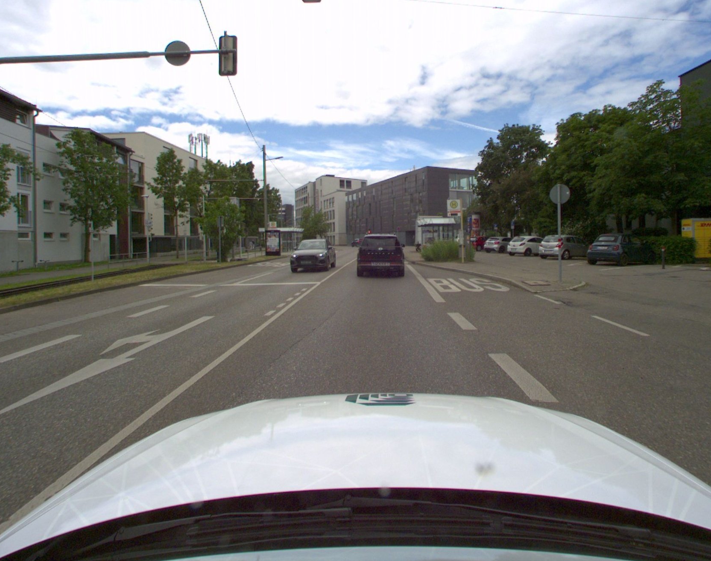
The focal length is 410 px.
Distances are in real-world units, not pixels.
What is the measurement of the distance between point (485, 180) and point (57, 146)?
3934 cm

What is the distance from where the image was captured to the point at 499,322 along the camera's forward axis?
7.19m

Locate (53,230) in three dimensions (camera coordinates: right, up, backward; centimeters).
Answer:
(-2259, 384, -3196)

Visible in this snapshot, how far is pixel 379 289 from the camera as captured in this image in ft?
39.3

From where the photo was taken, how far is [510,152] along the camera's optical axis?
130 feet

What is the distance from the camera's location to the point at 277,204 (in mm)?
70763

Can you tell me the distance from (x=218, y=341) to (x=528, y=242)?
26.6 m

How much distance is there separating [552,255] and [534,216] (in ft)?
37.1

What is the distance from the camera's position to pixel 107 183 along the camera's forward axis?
1241 inches

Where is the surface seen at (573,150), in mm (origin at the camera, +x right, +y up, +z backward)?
(14390, 8426, -25907)

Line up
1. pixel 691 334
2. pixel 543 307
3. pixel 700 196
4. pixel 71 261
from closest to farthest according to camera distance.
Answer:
pixel 691 334 < pixel 543 307 < pixel 700 196 < pixel 71 261

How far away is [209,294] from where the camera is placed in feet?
40.7

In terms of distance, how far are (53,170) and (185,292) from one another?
26.1m

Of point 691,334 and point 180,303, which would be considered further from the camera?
point 180,303

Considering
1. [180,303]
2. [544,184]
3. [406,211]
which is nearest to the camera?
[180,303]

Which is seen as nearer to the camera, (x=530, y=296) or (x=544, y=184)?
(x=530, y=296)

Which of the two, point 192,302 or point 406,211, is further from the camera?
point 406,211

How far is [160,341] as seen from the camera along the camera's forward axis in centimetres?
671

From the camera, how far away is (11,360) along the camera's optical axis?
232 inches

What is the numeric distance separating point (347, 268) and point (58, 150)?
86.7ft

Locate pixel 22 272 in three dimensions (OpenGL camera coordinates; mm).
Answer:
(-19751, 594, -25718)

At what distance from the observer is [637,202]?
19.9m

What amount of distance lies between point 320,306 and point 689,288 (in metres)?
9.49
